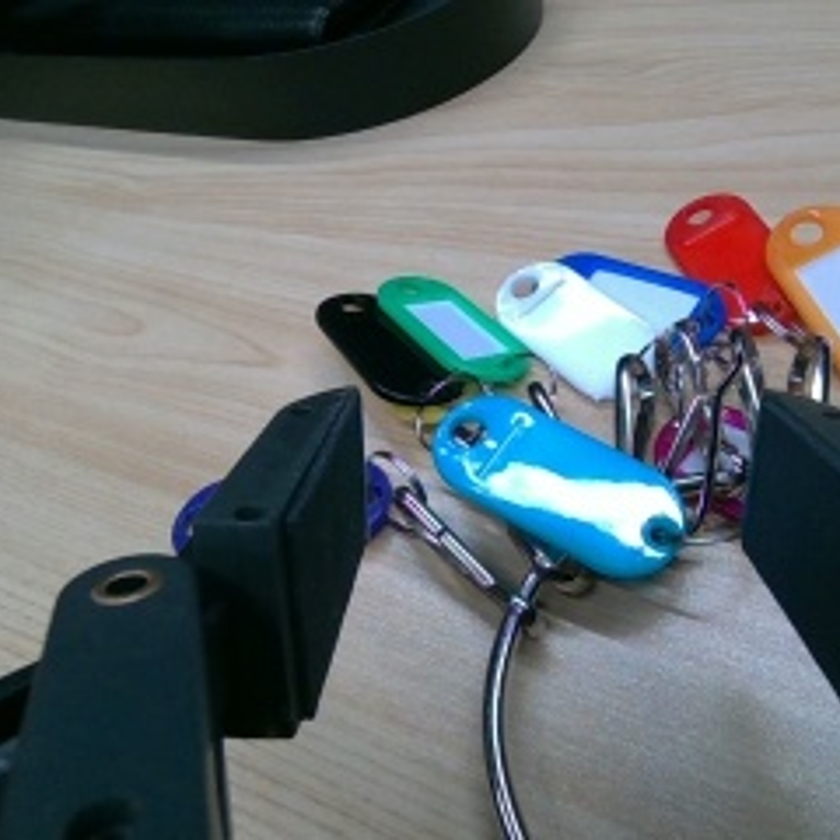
Question: What gripper opening do I need for the light blue tag near (x=561, y=488)?
Answer: ~2.0 centimeters.

Question: What is the true length of the light blue tag near (x=561, y=488), not its size in pixels?
Answer: ~4.7 centimeters.

